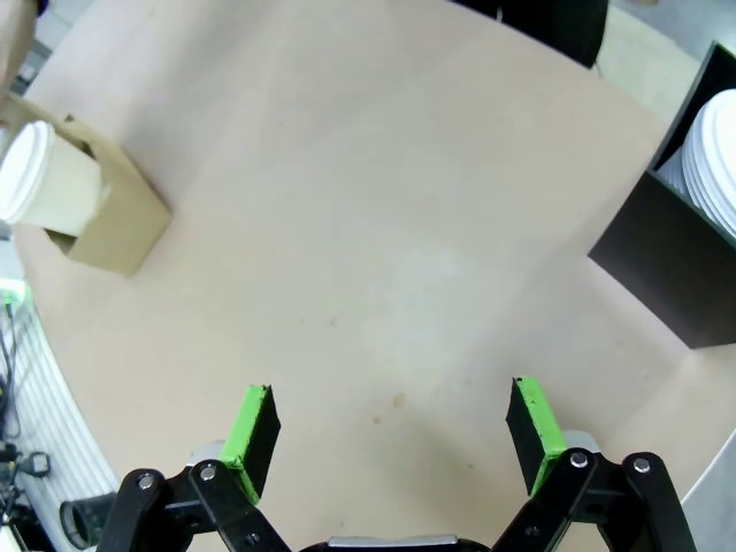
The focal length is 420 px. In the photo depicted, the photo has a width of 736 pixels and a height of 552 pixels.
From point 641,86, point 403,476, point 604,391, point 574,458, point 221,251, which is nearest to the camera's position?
point 574,458

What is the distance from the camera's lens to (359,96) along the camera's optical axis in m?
0.356

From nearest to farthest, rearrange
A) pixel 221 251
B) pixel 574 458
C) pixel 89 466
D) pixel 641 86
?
pixel 574 458, pixel 221 251, pixel 89 466, pixel 641 86

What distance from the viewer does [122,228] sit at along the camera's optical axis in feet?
1.138

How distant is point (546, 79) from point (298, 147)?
0.230 metres

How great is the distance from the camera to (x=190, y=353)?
357 millimetres

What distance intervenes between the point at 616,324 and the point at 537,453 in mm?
207

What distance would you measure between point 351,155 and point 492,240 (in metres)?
0.140

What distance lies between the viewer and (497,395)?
0.278m

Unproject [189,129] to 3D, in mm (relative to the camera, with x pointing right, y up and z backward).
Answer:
(-198, 172, -413)

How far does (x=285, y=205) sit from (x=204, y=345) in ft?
0.475

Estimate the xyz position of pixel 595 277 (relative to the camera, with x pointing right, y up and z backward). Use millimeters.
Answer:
(163, 5, -272)

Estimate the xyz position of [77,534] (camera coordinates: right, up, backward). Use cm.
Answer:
(-44.3, -38.0, -44.0)

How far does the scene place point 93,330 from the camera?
40.5 centimetres

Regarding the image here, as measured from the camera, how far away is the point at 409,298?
1.014 ft

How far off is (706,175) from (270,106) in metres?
0.372

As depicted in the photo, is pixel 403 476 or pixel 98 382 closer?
pixel 403 476

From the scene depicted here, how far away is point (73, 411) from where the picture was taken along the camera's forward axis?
58.4 centimetres

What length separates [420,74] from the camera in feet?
1.127

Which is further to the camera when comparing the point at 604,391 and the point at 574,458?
the point at 604,391

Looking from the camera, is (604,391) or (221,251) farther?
(221,251)

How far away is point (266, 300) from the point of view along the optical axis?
0.343m

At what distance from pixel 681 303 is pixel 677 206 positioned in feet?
0.322
